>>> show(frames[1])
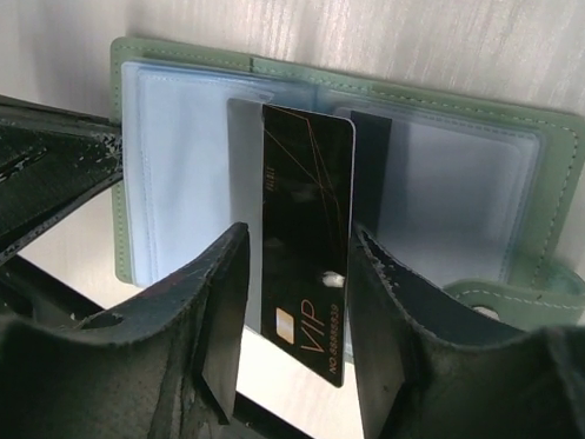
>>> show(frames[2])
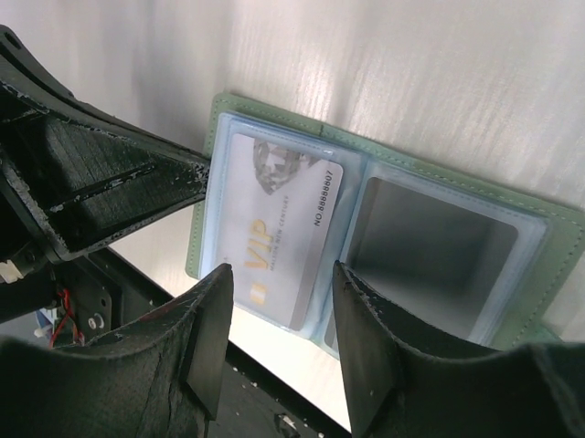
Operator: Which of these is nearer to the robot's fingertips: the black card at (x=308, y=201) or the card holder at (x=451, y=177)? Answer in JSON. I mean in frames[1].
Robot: {"answer": "black card"}
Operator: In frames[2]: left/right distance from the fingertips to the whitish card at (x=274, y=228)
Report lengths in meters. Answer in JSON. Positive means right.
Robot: {"right_m": -0.005}
